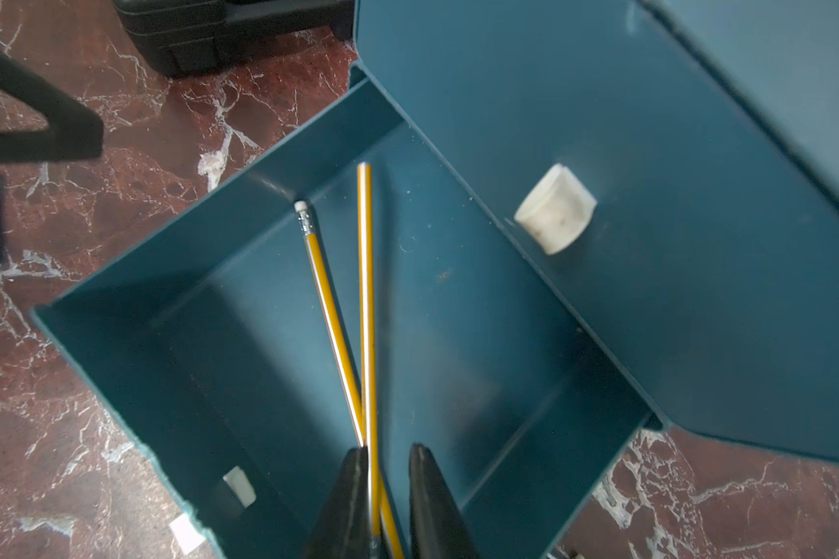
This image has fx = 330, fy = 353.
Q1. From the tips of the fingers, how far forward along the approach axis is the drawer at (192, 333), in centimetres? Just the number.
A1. 7.9

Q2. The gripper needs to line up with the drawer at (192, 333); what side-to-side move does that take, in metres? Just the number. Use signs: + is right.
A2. -0.104

